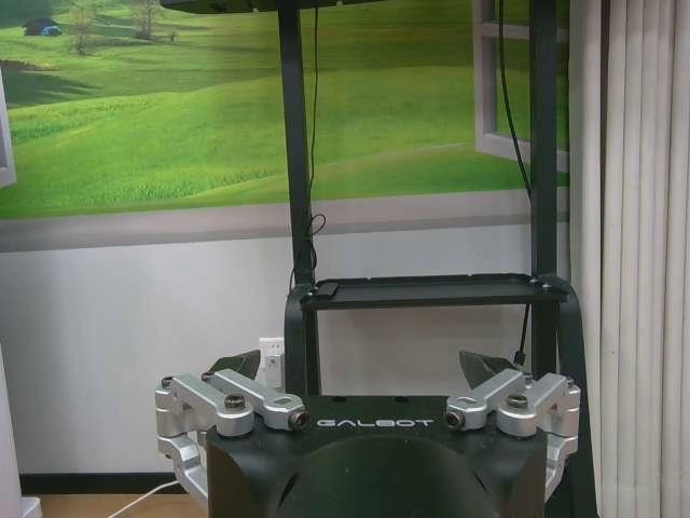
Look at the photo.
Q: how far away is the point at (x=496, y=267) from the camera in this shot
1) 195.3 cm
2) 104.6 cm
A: 2
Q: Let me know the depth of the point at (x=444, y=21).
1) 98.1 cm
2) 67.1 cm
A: 1
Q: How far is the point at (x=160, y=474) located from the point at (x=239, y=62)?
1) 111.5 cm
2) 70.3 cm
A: 1
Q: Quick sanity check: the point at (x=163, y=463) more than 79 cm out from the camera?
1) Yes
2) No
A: 1
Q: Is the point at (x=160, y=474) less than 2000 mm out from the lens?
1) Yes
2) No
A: 1
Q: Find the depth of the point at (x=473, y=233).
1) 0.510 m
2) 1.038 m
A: 2
